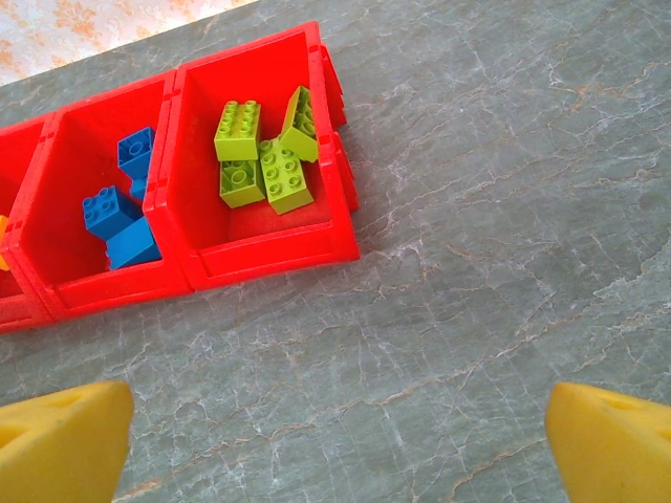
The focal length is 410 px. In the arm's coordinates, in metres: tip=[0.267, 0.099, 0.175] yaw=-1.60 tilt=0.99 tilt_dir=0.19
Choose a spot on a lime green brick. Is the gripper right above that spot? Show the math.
Lime green brick: at (289, 194)
Going straight down, the gripper lands at: (430, 442)
Offset right in the picture ≈ -0.084 m
Offset up in the picture ≈ 0.172 m
Picture right, in the arm's axes = (cos(yaw), sin(yaw)) = (cos(-1.60), sin(-1.60)) = (-0.029, -1.000)
Picture up, in the arm's axes = (-sin(yaw), cos(yaw)) = (1.000, -0.029)
Move = offset right × picture right + offset up × picture up = -0.084 × (-0.029, -1.000) + 0.172 × (1.000, -0.029) = (0.174, 0.079) m
Goal = tip + move = (0.267, 0.099) + (0.174, 0.079) = (0.441, 0.178) m
Length of the move = √(0.174² + 0.079²) = 0.191 m
Lined up (within 0.02 m)? 0.191 ≥ 0.02, so no
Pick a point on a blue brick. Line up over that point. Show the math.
Blue brick: at (110, 210)
Going straight down, the gripper lands at: (430, 442)
Offset right in the picture ≈ -0.230 m
Offset up in the picture ≈ 0.171 m
Picture right, in the arm's axes = (cos(yaw), sin(yaw)) = (cos(-1.60), sin(-1.60)) = (-0.029, -1.000)
Picture up, in the arm's axes = (-sin(yaw), cos(yaw)) = (1.000, -0.029)
Move = offset right × picture right + offset up × picture up = -0.230 × (-0.029, -1.000) + 0.171 × (1.000, -0.029) = (0.178, 0.225) m
Goal = tip + move = (0.267, 0.099) + (0.178, 0.225) = (0.445, 0.324) m
Length of the move = √(0.178² + 0.225²) = 0.287 m
Already lined up (within 0.02 m)? 0.287 ≥ 0.02, so no
